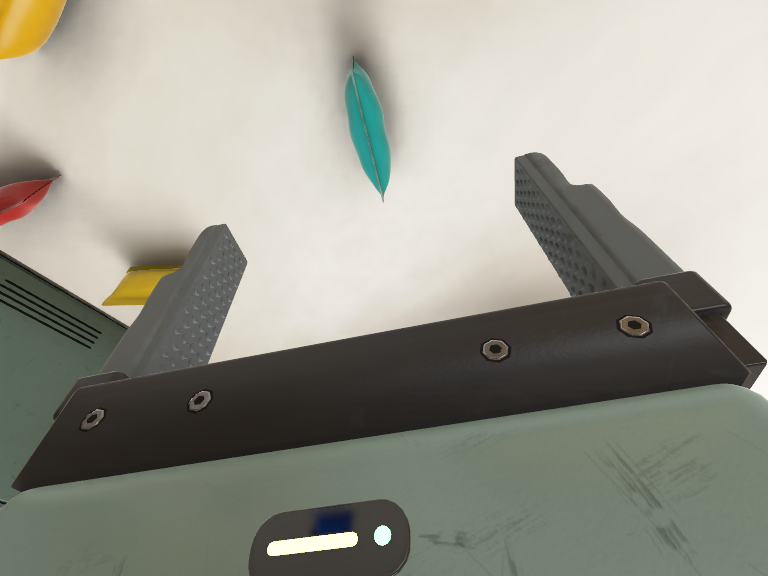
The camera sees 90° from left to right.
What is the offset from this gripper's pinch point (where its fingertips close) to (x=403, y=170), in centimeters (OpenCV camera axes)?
(1.9, -5.1, 11.0)

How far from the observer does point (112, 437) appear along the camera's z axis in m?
0.064

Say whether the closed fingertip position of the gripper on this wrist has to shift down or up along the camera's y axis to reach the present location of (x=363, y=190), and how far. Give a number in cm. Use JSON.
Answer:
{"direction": "up", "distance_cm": 3.9}

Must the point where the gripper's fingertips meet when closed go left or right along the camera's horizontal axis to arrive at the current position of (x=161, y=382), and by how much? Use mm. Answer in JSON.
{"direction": "left", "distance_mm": 36}

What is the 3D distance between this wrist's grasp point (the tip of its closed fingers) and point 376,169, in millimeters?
78

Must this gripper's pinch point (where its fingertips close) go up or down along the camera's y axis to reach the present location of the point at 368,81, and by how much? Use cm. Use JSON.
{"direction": "up", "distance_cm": 7.8}

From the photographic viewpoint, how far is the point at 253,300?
33.1 cm

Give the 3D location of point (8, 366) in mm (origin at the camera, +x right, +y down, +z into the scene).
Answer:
(-522, 109, 531)

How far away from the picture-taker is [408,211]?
280 millimetres

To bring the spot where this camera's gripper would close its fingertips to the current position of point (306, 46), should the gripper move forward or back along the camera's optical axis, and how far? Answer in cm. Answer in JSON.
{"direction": "forward", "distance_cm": 6.1}

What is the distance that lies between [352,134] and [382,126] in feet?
0.057

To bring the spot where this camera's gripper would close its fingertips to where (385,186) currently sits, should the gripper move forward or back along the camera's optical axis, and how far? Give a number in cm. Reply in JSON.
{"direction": "forward", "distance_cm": 7.9}

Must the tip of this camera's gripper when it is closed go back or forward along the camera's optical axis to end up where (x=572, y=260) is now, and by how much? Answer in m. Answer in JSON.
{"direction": "back", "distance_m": 0.048}

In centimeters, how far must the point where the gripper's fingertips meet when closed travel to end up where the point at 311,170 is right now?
12.6

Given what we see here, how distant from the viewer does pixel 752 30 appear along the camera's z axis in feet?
0.703

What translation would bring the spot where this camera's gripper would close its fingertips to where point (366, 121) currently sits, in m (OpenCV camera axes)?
(-0.004, -0.059, 0.052)

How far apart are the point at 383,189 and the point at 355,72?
63 millimetres

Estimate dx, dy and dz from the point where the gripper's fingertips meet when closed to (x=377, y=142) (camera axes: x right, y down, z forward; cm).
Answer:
(0.2, -5.1, 6.2)

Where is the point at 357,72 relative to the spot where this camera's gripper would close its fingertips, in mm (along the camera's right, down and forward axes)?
(-8, -79, 43)

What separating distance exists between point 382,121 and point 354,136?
0.018 m
